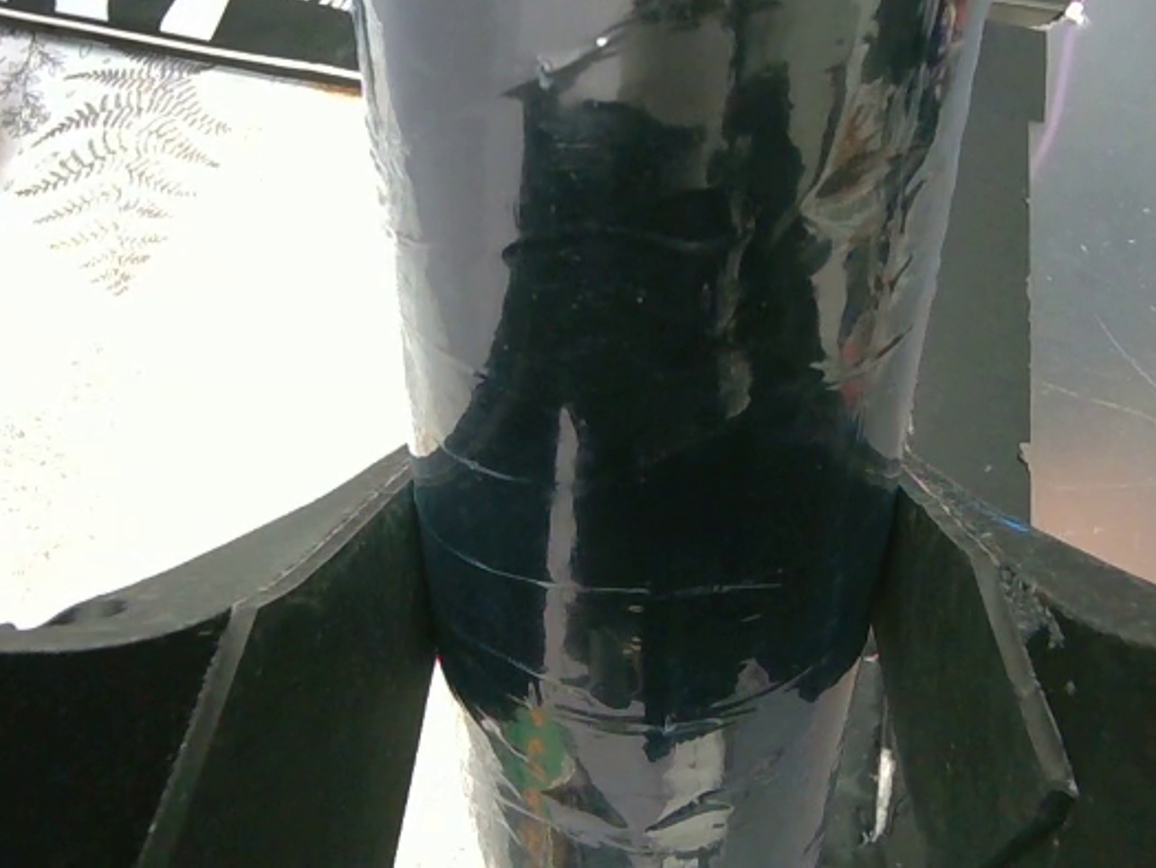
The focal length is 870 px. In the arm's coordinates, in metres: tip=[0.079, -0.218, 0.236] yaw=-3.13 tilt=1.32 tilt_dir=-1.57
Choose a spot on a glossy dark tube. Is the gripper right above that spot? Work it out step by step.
Glossy dark tube: at (668, 40)
Spot straight below the gripper: (659, 451)
Error right in the image ≈ -0.002 m
Error up in the image ≈ 0.005 m
Image right, in the arm's axes = (cos(yaw), sin(yaw)) = (cos(-3.13), sin(-3.13)) = (-1.000, -0.012)
Image up, in the arm's axes = (-sin(yaw), cos(yaw)) = (0.012, -1.000)
Move = error right × image right + error up × image up = -0.002 × (-1.000, -0.012) + 0.005 × (0.012, -1.000) = (0.002, -0.005) m
Goal = tip + move = (0.079, -0.218) + (0.002, -0.005) = (0.081, -0.223) m
Distance to move = √(0.002² + (-0.005)²) = 0.005 m
Lined up (within 0.02 m)? 0.005 < 0.02, so yes
